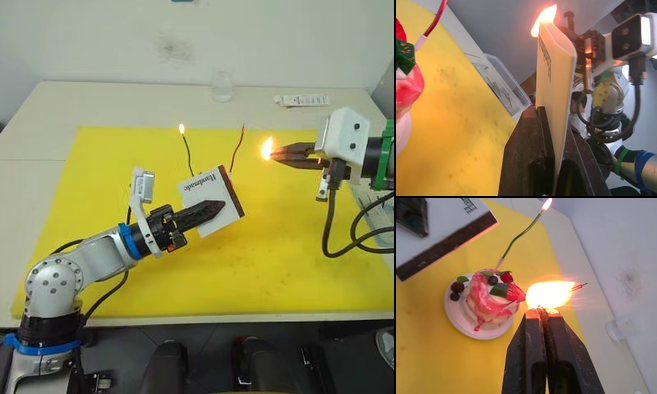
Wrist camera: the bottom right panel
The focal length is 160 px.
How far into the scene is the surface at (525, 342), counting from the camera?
roughly 0.068 meters
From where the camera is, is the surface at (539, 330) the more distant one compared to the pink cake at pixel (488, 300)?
no
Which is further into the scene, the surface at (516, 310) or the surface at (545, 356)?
the surface at (516, 310)
